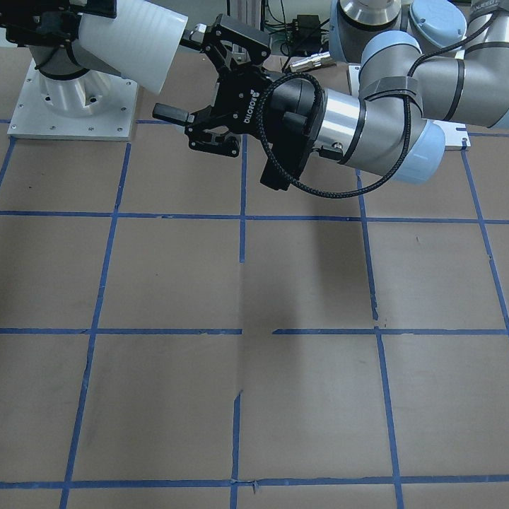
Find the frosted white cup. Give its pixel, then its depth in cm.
(139, 44), 44.8 cm
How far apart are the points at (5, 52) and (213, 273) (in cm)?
78.0
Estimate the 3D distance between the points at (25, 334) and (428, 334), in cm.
69.1
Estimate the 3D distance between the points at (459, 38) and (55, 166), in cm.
83.9
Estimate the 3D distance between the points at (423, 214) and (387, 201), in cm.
7.5
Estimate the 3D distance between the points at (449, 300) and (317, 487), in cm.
40.4
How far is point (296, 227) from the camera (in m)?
0.96
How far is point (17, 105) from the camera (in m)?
1.08
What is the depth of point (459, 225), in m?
0.98
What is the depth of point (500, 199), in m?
1.02
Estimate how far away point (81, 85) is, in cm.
102.7
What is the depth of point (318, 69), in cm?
117.9
